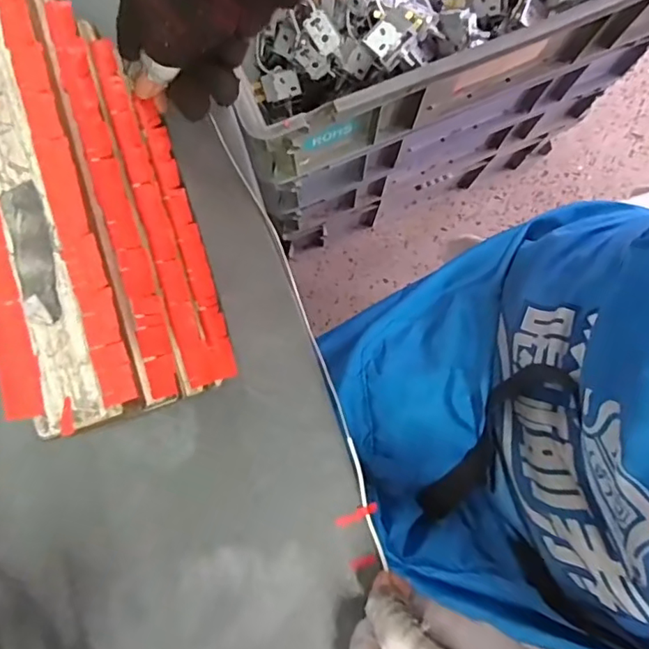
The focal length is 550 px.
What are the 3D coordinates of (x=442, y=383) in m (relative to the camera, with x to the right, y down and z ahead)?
(0.094, 0.046, 0.446)

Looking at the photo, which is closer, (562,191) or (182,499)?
(182,499)

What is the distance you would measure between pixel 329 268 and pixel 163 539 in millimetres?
777

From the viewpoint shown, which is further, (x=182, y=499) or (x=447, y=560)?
(x=447, y=560)

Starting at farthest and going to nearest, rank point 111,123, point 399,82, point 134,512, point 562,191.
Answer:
point 562,191 → point 399,82 → point 134,512 → point 111,123

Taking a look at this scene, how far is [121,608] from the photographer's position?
346 mm

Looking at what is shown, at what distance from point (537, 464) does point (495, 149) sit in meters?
0.645

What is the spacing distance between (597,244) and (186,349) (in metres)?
0.318

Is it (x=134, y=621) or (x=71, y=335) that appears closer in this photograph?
(x=71, y=335)

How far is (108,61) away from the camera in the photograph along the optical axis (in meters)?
0.333

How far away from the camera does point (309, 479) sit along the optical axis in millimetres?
360

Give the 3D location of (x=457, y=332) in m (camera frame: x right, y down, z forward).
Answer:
(0.110, 0.005, 0.460)

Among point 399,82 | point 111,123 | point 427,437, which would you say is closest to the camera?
point 111,123

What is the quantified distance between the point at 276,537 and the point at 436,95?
1.699ft

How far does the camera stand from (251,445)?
1.182 ft

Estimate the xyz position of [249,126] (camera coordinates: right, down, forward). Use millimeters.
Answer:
(-74, -194, 514)

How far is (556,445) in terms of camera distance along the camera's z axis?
38.5cm

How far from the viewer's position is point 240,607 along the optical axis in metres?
0.344

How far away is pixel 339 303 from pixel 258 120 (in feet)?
1.934

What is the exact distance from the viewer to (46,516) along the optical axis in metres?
0.355

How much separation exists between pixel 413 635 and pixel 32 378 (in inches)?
9.28

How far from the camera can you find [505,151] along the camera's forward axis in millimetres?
925

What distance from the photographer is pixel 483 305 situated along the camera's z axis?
1.495 ft
